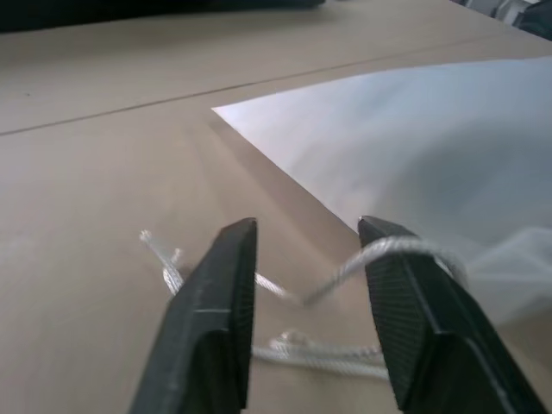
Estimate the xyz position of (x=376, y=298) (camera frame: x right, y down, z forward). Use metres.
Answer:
(0.026, 0.024, 0.087)

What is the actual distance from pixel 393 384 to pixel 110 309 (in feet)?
0.32

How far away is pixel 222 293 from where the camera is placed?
65mm

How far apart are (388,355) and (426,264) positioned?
24mm

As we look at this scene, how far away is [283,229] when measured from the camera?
0.15 metres

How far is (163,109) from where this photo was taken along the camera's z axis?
0.22m

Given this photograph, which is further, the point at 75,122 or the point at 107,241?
the point at 75,122

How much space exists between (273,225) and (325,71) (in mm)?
168

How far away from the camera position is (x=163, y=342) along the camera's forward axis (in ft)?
0.20

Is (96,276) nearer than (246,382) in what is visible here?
No

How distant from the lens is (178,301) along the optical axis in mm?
66

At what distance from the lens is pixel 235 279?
6.8 cm

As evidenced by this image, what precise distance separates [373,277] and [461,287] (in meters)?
0.03

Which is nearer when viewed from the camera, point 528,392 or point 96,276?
point 528,392

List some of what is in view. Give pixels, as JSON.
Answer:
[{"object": "cord", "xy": [379, 254]}]

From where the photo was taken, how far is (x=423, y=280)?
0.07 meters

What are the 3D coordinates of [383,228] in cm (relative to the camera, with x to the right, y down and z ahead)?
(2.7, 0.5, 8.3)

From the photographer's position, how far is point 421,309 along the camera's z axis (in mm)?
62
